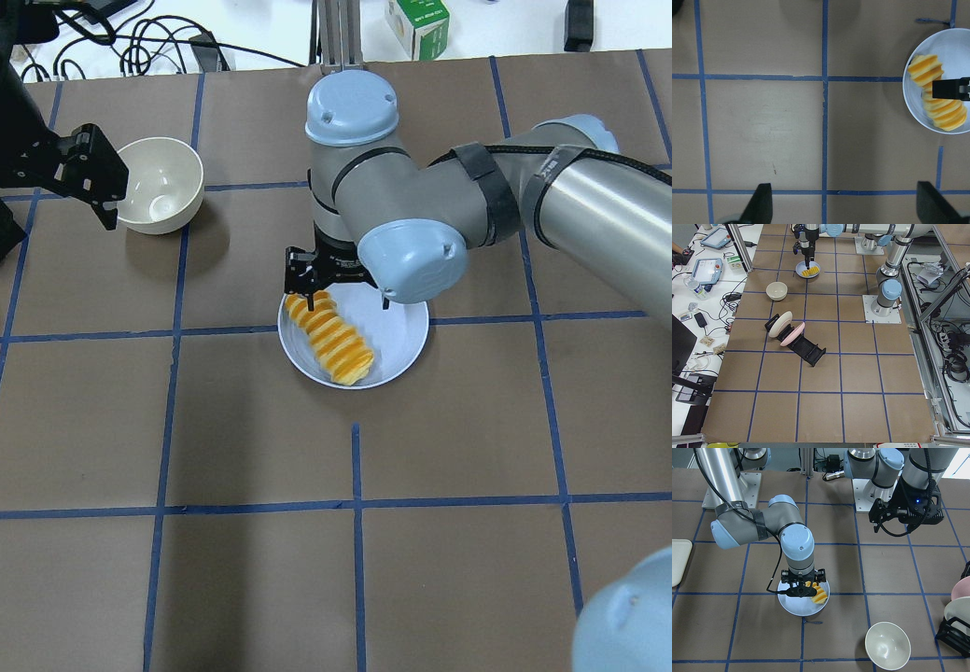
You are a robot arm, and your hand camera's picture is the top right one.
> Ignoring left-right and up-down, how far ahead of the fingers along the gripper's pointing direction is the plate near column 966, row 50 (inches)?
It's 12.5 inches.
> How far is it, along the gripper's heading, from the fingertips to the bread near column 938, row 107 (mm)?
Still 281 millimetres.
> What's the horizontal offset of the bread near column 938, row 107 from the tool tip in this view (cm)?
Something like 19.5 centimetres to the right.
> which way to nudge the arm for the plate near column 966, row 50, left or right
Right.
